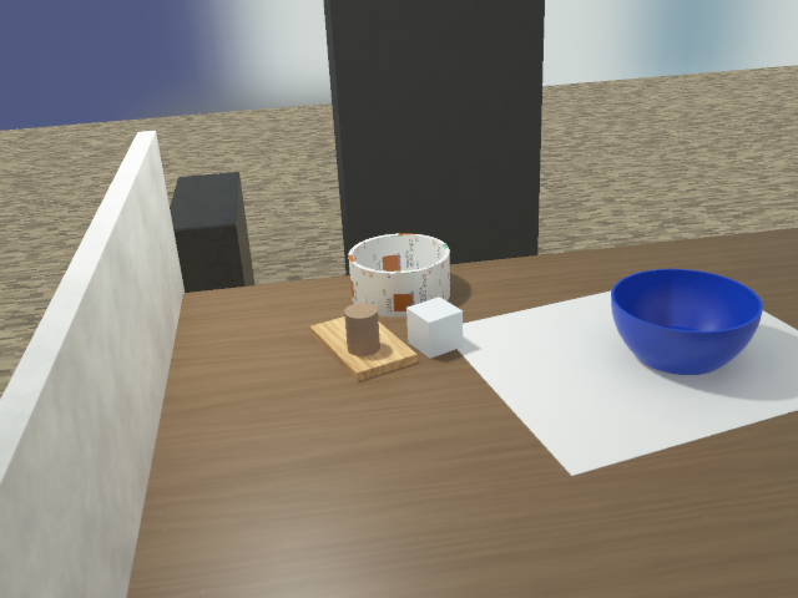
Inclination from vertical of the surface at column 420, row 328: 0 degrees
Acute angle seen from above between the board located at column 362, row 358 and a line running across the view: 62 degrees
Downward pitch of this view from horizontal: 26 degrees
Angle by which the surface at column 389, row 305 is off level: 89 degrees
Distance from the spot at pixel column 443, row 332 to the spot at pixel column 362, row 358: 3in
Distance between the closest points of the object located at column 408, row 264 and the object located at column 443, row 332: 2in
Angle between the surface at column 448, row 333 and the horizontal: 90 degrees
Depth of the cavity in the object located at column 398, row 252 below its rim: 2in
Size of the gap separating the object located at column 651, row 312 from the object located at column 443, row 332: 6in
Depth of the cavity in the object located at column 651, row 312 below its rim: 2in
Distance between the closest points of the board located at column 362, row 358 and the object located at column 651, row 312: 8in
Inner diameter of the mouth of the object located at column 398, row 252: 4in
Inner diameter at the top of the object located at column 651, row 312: 5in
